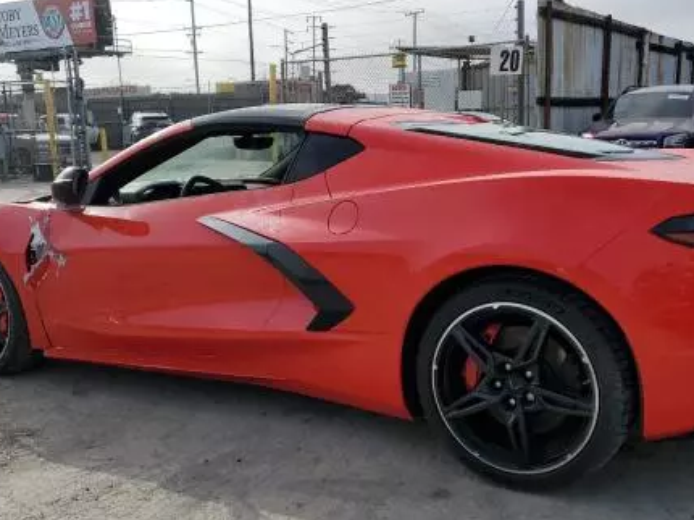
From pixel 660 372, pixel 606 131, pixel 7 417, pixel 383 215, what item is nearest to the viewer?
pixel 660 372

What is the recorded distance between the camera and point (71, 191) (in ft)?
12.7

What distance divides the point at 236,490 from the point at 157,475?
1.15ft

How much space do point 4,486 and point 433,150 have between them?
1983mm

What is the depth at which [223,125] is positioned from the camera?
142 inches

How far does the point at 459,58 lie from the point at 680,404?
18.2 m

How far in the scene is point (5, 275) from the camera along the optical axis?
4.12 m

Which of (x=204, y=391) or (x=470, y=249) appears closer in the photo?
(x=470, y=249)

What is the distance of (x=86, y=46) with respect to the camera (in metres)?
36.9

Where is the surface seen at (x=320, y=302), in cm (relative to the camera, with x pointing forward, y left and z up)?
(312, 10, -16)

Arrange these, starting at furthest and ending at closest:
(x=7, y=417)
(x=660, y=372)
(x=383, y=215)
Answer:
(x=7, y=417), (x=383, y=215), (x=660, y=372)

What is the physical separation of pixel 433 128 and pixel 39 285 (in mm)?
2079

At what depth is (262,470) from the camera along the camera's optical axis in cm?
308

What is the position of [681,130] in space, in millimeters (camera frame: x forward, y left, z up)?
(10626, -4396, 1706)

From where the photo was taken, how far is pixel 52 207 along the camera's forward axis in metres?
4.04

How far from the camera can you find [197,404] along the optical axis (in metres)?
3.79

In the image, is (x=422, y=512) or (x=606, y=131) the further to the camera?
(x=606, y=131)

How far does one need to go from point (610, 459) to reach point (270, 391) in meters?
1.70

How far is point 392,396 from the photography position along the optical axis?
120 inches

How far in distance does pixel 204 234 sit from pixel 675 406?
6.35 ft

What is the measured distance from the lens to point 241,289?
334cm

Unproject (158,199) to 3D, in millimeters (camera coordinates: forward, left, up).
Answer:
(3754, 844, 271)
